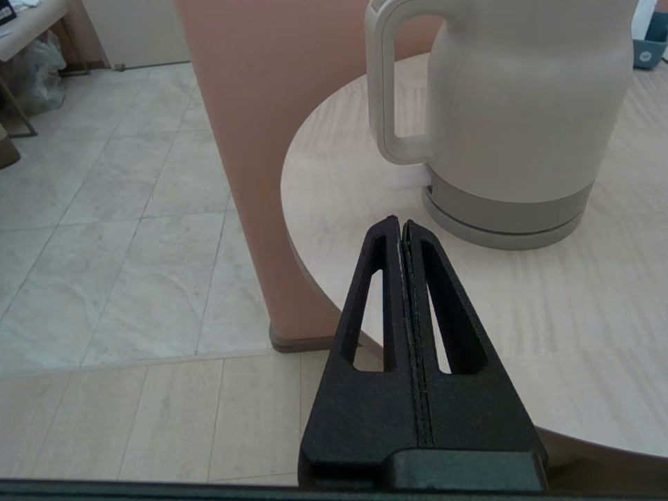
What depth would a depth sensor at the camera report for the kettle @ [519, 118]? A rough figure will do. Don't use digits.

Twenty-eight centimetres

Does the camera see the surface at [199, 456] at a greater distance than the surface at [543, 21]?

Yep

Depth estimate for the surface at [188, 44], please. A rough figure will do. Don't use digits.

Sixty-five centimetres

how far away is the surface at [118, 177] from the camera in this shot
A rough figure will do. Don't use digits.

One hundred seventy-six centimetres

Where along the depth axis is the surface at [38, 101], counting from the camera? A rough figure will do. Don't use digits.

Two hundred fifteen centimetres

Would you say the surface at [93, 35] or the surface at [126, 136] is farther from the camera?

The surface at [93, 35]

